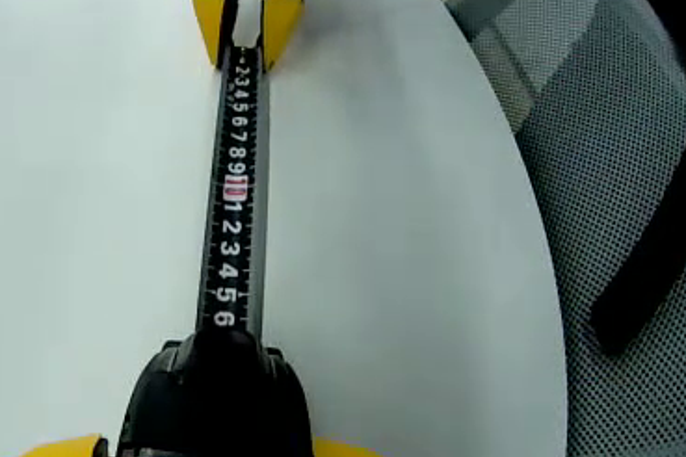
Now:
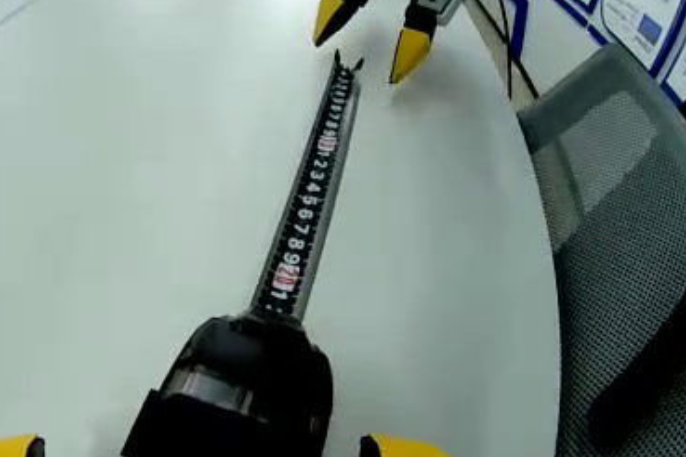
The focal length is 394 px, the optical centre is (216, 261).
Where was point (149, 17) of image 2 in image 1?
[31, 8]
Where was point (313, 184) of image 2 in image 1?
[242, 150]
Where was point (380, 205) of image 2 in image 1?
[321, 151]
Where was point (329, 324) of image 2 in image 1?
[296, 300]
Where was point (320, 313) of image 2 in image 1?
[283, 291]
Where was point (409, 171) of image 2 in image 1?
[345, 106]
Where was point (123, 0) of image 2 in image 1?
out of view
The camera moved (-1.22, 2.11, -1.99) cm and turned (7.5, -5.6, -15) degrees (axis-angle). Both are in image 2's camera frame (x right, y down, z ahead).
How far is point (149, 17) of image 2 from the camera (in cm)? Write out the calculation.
Match in image 1: (31, 8)
Lens distortion: too large to triangulate
Depth ≈ 34.5 cm
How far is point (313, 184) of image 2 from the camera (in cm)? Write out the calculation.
Match in image 1: (242, 150)
Lens distortion: small
Corrected for the turn = (242, 150) rotated by (-7.5, 5.6, 15) degrees = (300, 218)
Shift in y = 218 - 184 = 34 px
Pixels from centre = 218 - 261 = -43 px
Depth = (focal length · move down - pixels from centre · move ahead) / shift = (394 · 2.11 - (-43) · (-1.99)) / 34 = (831.34 - 85.57) / 34 = 745.77 / 34 = 21.9 cm
